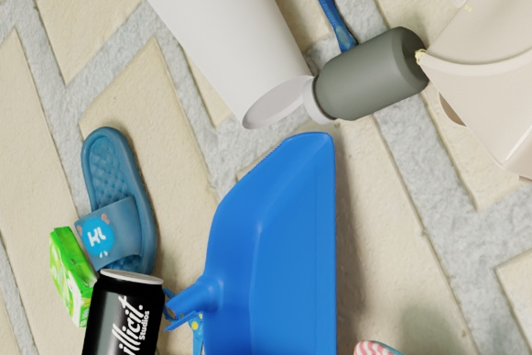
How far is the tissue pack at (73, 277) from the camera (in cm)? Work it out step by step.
Opposite edges: (49, 233), (88, 312)
Physical size across the view ≈ 10.8 cm
Size in the image = √((88 − 49)² + (312 − 233)²) = 88 px
Focal length ≈ 840 px
Depth = focal length × physical size / size in the image = 840 × 10.8 / 88 = 103.1 cm
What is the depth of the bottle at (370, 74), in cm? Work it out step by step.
Opposite edges: (312, 96), (424, 47)
Physical size across the view ≈ 10.8 cm
Size in the image = √((424 − 312)² + (96 − 47)²) = 122 px
Depth = focal length × physical size / size in the image = 840 × 10.8 / 122 = 74.4 cm
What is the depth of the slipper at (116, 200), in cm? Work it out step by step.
Opposite edges: (109, 126), (97, 270)
Physical size across the view ≈ 17.0 cm
Size in the image = √((109 − 97)² + (270 − 126)²) = 144 px
Depth = focal length × physical size / size in the image = 840 × 17.0 / 144 = 99.2 cm
